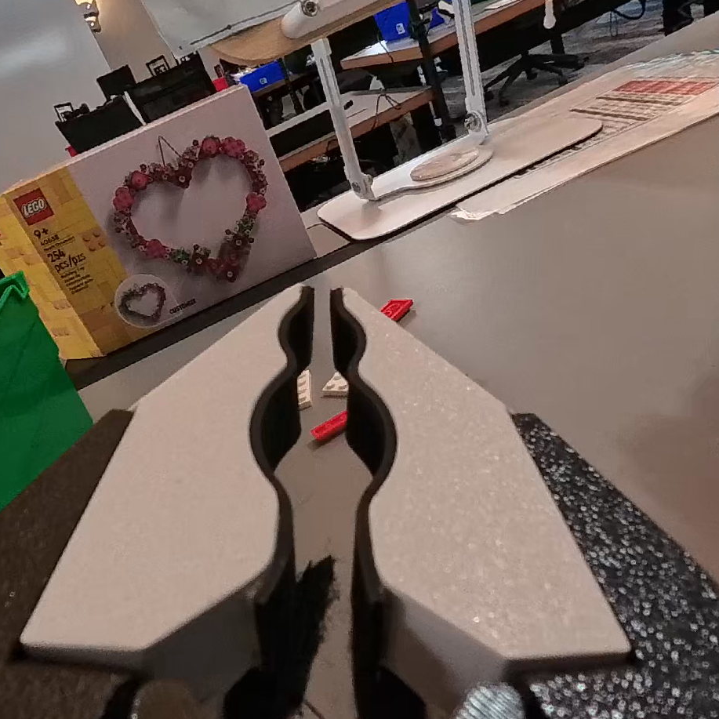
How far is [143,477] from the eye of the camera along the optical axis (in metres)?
0.082

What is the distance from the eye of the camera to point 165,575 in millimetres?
70

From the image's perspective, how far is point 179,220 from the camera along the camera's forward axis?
468 millimetres

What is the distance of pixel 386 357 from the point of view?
4.29 inches

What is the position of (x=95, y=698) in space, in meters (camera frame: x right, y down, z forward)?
(-0.025, 0.032, 0.058)

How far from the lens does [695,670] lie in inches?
2.55

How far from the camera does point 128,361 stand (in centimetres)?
46.8

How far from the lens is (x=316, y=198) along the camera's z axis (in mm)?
1821

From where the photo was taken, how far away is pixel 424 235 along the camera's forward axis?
0.468 metres

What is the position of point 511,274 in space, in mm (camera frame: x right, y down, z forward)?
(84, -48, 364)

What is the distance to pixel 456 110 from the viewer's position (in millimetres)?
4728
